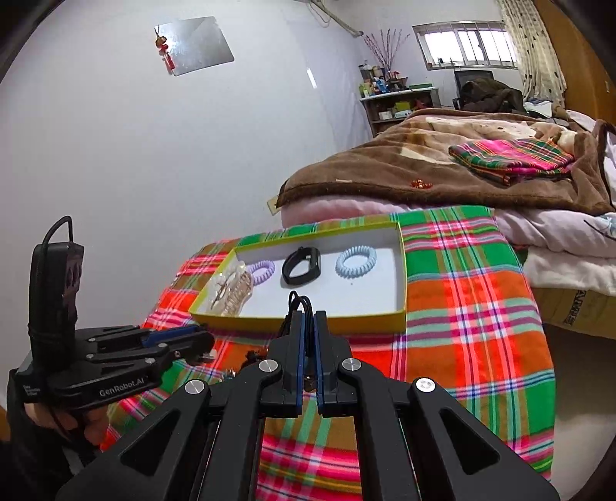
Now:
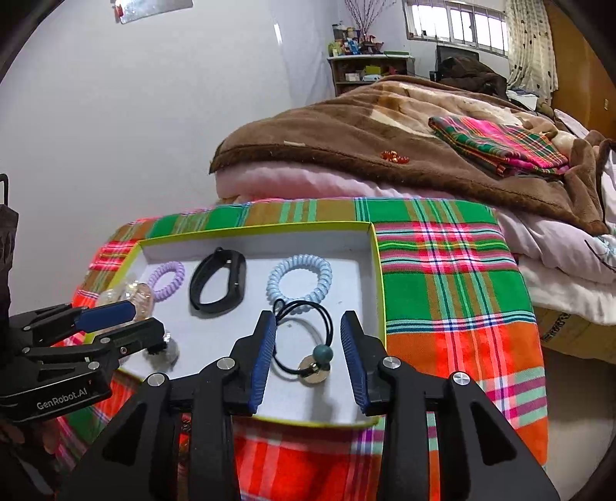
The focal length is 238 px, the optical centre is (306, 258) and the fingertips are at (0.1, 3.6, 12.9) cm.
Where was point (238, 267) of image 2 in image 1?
[316, 255]
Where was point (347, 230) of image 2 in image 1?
[383, 228]
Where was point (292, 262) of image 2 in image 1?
[351, 251]
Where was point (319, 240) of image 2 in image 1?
[367, 235]
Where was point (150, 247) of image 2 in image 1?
[243, 252]
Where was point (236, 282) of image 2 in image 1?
[316, 263]
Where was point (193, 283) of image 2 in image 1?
[284, 267]
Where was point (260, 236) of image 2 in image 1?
[329, 237]
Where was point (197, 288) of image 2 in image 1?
[287, 270]
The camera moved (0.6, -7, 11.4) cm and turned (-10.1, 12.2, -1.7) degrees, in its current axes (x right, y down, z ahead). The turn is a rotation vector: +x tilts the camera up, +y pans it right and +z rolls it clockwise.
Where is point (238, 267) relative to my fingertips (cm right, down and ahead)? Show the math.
Same point in image 1: (316, 255)
Lens distortion: small
Without the rotation = (316, 255) rotated by (10.1, -12.2, 1.7) degrees = (265, 212)
Disparity in y = 212 - 267 = -55 px
Pixels from centre = 212 - 258 = -46 px
Depth = (focal length * move down - pixels from centre * move ahead) / disparity = (238 * (-7) - (-46) * 11.4) / (-55) = (-1666 - (-524.4)) / (-55) = -1141.6 / (-55) = 20.8 cm
Right of the camera ~ -6.2 cm
Down from the camera ~ 0.8 cm
Offset = (right, down, depth) - fingertips = (-6.2, 0.8, 20.8) - (0.1, 3.6, 12.9) = (-6.3, -2.8, 7.9) cm
Between the fingers? no
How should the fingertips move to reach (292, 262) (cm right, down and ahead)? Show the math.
Same point in image 1: (351, 251)
Lens distortion: small
Without the rotation = (351, 251) rotated by (10.1, -12.2, 1.7) degrees = (301, 209)
Disparity in y = 209 - 262 = -53 px
Pixels from centre = 209 - 258 = -49 px
Depth = (focal length * move down - pixels from centre * move ahead) / disparity = (238 * (-7) - (-49) * 11.4) / (-53) = (-1666 - (-558.6)) / (-53) = -1107.4 / (-53) = 20.9 cm
Right of the camera = (x - centre x) * depth / focal length = (292 - 306) * 20.9 / 238 = -1.2 cm
Down from the camera = (y - centre y) * depth / focal length = (262 - 258) * 20.9 / 238 = 0.4 cm
Offset = (right, down, depth) - fingertips = (-1.2, 0.4, 20.9) - (0.1, 3.6, 12.9) = (-1.3, -3.2, 8.0) cm
Between the fingers? no
